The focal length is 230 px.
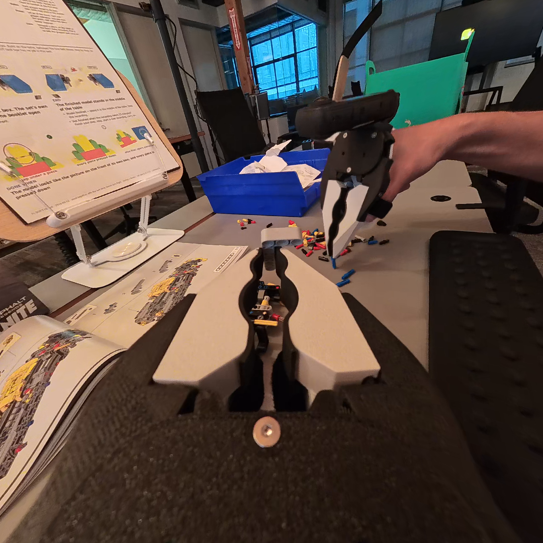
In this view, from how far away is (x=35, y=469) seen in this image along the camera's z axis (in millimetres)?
187

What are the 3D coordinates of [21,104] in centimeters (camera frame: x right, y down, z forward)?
(-36.2, -24.3, 33.8)

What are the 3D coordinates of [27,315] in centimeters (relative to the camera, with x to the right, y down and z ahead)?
(-36.9, 6.7, 35.2)

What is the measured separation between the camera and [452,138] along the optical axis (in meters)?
0.27

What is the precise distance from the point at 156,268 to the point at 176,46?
544.7 centimetres

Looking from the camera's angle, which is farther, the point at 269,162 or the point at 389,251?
the point at 269,162

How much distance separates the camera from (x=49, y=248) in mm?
2712

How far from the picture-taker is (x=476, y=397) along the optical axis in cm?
16.1

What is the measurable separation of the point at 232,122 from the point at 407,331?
152.7 centimetres

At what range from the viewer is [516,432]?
142mm

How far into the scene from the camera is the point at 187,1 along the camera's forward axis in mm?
4048

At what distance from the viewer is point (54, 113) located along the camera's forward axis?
14.30 inches

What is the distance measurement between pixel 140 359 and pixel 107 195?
1.360 ft

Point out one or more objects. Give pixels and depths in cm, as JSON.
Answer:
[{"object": "blue pin", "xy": [334, 262], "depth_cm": 34.0}, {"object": "open booklet", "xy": [164, 282], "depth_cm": 39.1}, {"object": "stand", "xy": [112, 201], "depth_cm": 39.0}, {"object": "blue bin", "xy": [260, 187], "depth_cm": 51.2}, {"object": "black mat", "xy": [486, 324], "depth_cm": 20.6}, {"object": "yellow-and-black lego model", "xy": [264, 305], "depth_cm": 26.5}]

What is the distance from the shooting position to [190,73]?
4.35m

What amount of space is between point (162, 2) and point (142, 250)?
5.49 meters

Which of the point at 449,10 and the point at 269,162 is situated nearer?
the point at 269,162

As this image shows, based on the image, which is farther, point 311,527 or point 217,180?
point 217,180
